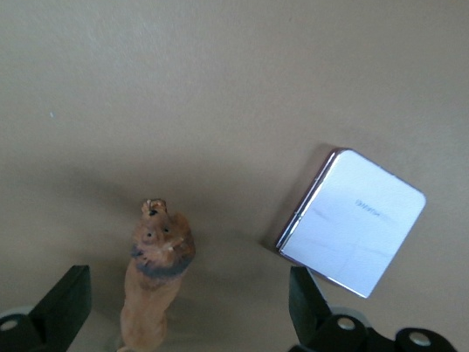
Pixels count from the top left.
- Where does the phone at (352, 221) sit relative to the end effector, in its frame, along all three axes (cm)? Return JSON. Use signs: + is right and down and forward.
- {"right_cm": 10.6, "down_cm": -0.5, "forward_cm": 6.8}
